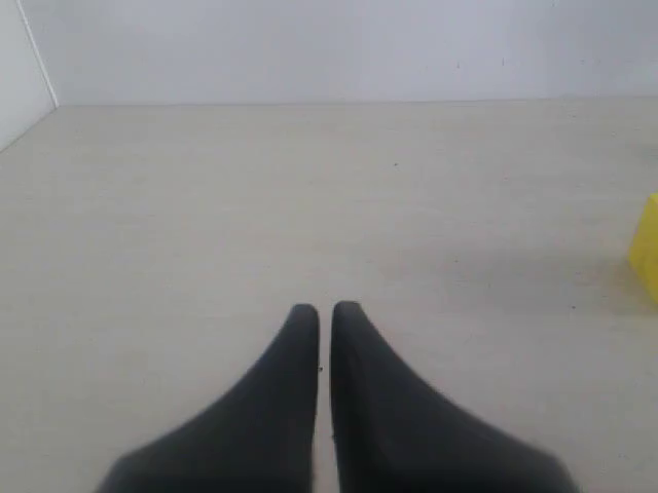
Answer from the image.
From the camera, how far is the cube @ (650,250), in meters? roughly 0.37 meters
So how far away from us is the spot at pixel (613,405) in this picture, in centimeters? roughly 29 centimeters
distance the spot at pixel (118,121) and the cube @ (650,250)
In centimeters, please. roughly 58 centimeters
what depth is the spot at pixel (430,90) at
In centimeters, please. roughly 65 centimeters
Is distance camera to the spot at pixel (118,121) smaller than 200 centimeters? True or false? true
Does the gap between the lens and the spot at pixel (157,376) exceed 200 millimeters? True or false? true
